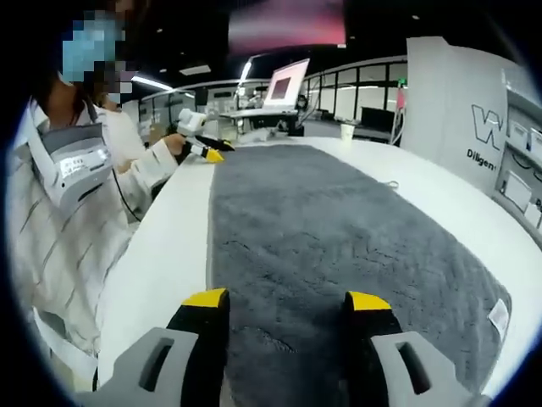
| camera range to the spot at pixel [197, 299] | 0.09 metres. |
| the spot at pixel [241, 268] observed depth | 0.16 metres. |
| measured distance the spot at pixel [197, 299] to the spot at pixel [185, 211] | 0.18 metres. |
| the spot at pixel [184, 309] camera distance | 0.08 metres. |
